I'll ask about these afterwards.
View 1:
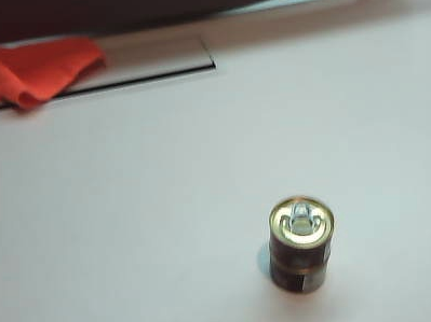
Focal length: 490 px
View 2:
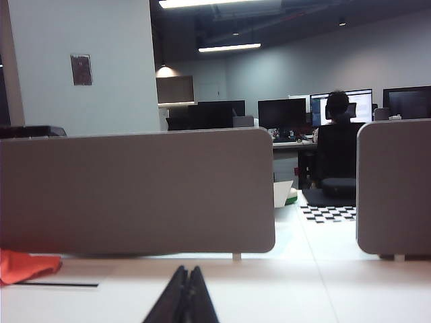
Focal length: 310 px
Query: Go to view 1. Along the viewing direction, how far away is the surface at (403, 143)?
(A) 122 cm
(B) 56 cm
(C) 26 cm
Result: B
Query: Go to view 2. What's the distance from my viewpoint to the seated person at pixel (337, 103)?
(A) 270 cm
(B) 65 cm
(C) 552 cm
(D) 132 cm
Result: A
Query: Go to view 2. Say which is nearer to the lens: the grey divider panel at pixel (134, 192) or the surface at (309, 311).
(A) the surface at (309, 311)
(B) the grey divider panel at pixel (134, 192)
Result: A
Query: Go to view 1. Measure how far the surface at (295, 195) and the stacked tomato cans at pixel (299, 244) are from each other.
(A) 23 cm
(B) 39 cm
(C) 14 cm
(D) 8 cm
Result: C
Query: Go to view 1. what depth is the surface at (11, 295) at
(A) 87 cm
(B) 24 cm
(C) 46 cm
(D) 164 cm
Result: C
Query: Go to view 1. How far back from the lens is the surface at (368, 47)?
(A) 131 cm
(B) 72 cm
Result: B
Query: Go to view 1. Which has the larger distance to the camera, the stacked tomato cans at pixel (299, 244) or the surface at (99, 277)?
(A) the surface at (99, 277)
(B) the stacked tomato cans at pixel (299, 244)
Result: A
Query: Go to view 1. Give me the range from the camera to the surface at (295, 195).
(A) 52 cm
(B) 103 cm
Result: A
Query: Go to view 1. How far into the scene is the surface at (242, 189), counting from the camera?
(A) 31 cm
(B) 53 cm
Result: B
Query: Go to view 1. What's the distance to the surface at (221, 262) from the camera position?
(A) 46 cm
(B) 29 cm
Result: A
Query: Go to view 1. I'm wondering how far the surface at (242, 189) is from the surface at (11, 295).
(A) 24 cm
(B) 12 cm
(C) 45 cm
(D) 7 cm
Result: A
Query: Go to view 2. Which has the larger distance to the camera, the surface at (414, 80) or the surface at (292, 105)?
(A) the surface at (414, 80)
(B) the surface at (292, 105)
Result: A
